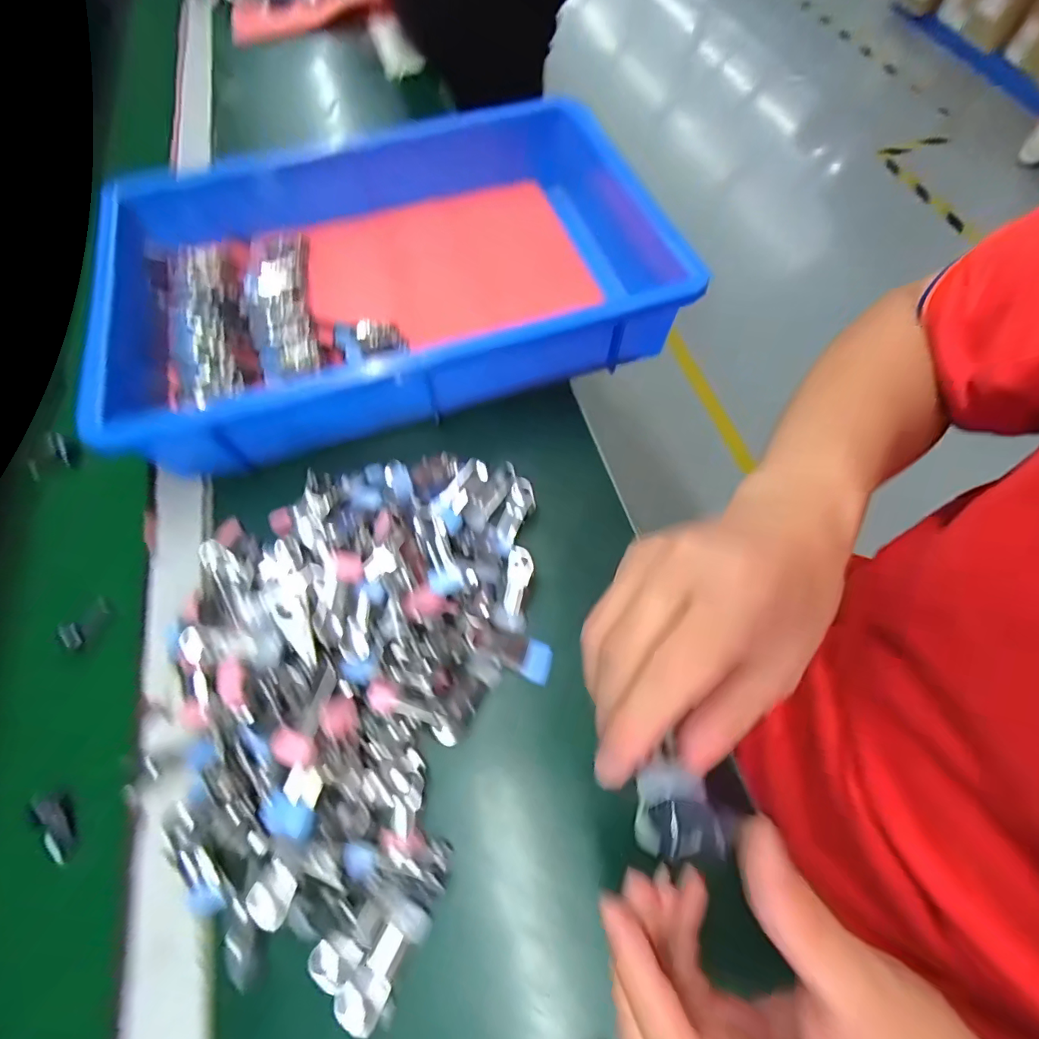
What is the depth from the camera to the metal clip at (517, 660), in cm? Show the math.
Edge pixels: (476, 633), (550, 669)
Physical size across the line of sight ≈ 5.2 cm
Size in pixels = sqrt((550 - 476)^2 + (669 - 633)^2) = 82 px
Focal length ≈ 500 px
Depth = focal length * physical size / size in pixels = 500 * 5.2 / 82 = 31.7 cm
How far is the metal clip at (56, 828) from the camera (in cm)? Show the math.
Edge pixels: (41, 795), (67, 862)
Physical size across the line of sight ≈ 4.1 cm
Size in pixels = sqrt((67 - 41)^2 + (862 - 795)^2) = 72 px
Depth = focal length * physical size / size in pixels = 500 * 4.1 / 72 = 28.5 cm
